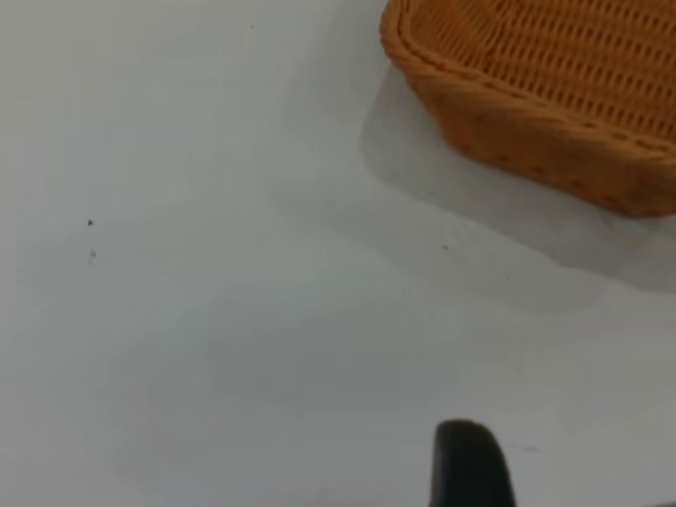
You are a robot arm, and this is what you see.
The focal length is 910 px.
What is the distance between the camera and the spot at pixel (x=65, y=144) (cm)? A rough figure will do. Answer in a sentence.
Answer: The range from the camera to the spot at pixel (x=65, y=144) is 54 centimeters.
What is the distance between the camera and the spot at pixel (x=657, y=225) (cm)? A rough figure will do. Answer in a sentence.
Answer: The range from the camera to the spot at pixel (x=657, y=225) is 49 centimeters.
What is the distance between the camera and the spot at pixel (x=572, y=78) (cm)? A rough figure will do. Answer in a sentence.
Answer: The range from the camera to the spot at pixel (x=572, y=78) is 52 centimeters.
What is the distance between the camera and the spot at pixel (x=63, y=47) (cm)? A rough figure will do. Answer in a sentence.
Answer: The range from the camera to the spot at pixel (x=63, y=47) is 57 centimeters.
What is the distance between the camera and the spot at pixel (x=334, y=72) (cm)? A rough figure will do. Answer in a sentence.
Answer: The range from the camera to the spot at pixel (x=334, y=72) is 55 centimeters.
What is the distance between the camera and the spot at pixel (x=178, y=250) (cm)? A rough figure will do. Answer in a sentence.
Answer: The range from the camera to the spot at pixel (x=178, y=250) is 50 centimeters.
